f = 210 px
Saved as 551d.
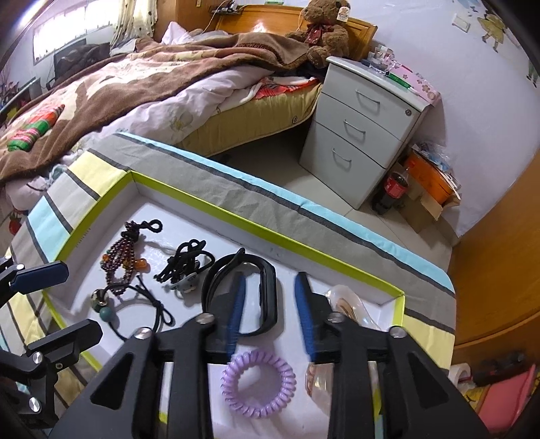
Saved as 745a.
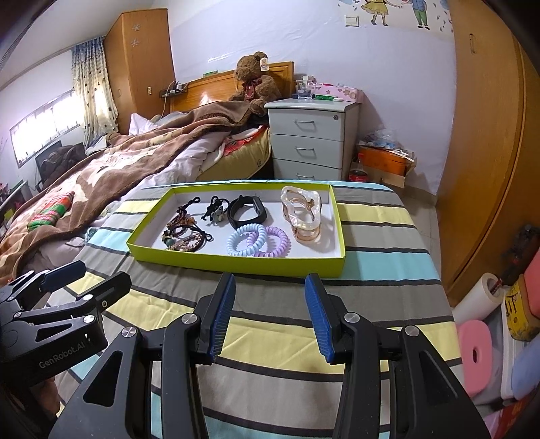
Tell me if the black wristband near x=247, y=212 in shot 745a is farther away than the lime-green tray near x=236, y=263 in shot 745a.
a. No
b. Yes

b

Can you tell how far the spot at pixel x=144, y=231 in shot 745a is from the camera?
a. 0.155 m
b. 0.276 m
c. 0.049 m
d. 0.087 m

b

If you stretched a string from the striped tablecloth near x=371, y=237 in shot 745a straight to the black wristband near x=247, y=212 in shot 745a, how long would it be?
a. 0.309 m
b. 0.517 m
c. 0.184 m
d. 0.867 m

c

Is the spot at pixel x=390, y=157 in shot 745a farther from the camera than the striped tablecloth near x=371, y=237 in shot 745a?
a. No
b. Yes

b

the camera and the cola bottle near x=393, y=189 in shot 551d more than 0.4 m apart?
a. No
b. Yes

b

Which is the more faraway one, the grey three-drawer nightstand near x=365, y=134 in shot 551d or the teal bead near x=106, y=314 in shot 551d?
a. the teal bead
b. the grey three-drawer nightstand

b

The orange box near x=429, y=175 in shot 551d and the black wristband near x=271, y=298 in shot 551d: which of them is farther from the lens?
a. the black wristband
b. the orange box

b

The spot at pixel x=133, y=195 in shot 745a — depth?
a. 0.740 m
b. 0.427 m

b

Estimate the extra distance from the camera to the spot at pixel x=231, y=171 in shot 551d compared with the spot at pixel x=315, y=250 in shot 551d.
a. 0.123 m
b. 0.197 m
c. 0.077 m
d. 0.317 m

c

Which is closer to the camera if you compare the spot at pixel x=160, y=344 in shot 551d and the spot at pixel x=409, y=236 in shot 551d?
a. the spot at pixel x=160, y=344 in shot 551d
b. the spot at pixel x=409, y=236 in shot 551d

a

